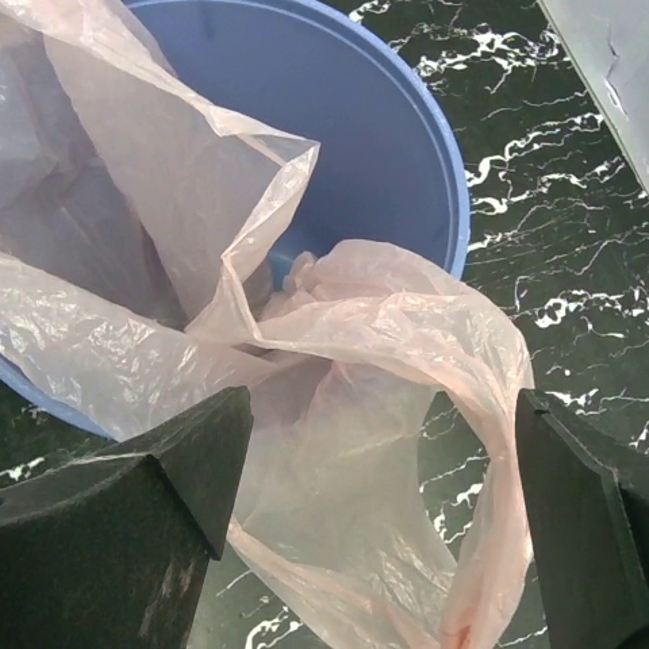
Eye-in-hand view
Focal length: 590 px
**Question:** side-to-side offset of the bag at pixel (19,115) from fingertips
Answer in meters. Leave out the unit. Count left as positive.
**Answer:** 0.171

**Question:** Is the trash bin at pixel (275,57) left or right of the robot hand?
**Answer:** left

